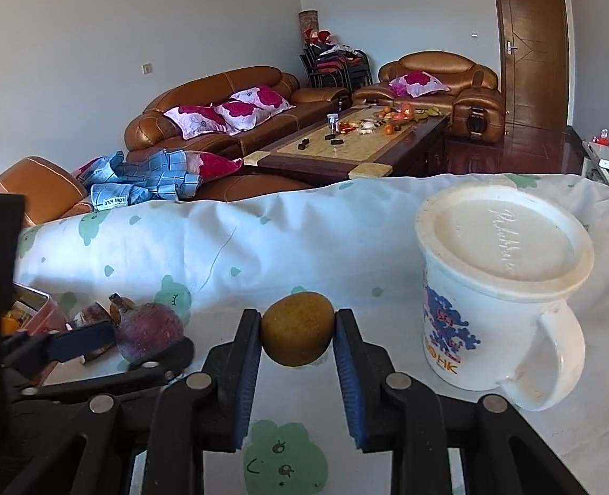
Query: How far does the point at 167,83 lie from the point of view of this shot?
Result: 99.3 in
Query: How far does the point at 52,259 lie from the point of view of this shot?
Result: 11.9 in
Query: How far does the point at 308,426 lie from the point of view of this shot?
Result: 6.7 in
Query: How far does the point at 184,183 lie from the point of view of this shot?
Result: 51.2 in
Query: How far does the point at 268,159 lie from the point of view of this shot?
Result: 61.5 in
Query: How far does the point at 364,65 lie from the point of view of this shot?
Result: 141.3 in
